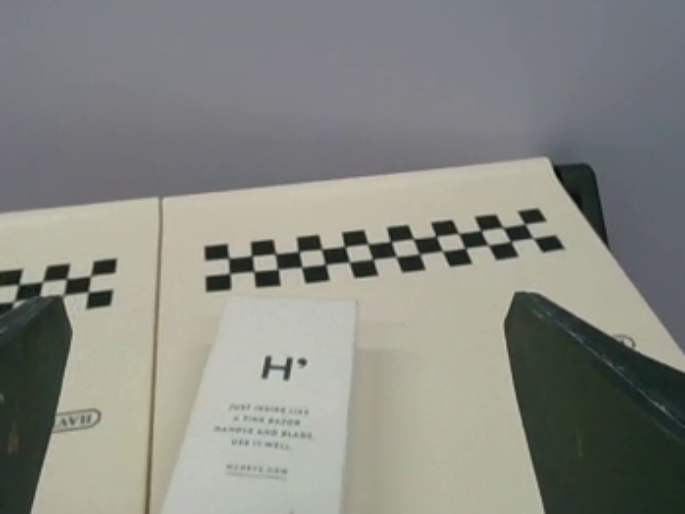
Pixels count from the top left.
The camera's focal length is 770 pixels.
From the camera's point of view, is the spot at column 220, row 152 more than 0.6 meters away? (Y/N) N
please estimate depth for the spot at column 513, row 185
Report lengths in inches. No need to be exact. roughly 17 inches
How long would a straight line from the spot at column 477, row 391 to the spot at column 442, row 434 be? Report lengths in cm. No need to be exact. roughly 3 centimeters
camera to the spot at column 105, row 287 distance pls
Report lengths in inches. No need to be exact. roughly 15 inches
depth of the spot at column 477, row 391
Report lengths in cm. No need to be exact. roughly 33 centimeters
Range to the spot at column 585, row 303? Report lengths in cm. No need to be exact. roughly 37 centimeters
